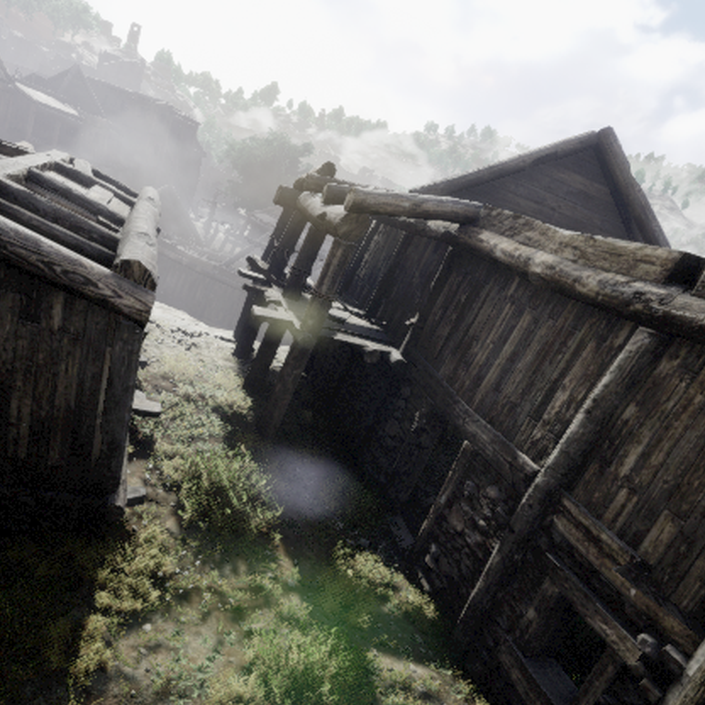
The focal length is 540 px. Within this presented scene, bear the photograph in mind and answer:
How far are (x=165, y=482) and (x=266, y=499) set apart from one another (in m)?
1.68

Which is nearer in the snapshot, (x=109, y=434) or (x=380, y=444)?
(x=109, y=434)

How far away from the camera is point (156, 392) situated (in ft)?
36.4

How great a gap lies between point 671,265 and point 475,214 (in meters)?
4.37

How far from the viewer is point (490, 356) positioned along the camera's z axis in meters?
8.70

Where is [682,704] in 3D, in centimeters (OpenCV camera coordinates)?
(274, 296, 467)

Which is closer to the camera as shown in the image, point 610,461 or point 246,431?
point 610,461

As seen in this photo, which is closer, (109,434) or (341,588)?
(109,434)

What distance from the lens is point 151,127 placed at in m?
50.4

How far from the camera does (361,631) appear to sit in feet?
22.5

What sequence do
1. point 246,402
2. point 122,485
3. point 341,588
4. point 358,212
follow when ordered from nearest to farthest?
point 122,485 < point 341,588 < point 358,212 < point 246,402

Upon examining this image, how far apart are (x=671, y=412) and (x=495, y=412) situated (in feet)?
8.61

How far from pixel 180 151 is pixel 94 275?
194 ft

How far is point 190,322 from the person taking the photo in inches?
668

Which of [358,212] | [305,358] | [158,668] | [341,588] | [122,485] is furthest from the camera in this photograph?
[305,358]

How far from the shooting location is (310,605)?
6.93 metres

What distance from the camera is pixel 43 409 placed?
5887 millimetres

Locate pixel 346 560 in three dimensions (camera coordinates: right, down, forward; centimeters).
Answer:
(-11, 309, 787)

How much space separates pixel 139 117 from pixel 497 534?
54.2m

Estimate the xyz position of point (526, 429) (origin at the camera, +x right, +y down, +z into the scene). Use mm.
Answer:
(2285, 1053, 7484)

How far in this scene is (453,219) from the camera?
33.8 ft

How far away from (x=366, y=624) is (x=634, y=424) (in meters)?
4.08

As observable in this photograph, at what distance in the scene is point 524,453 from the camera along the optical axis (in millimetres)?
7355
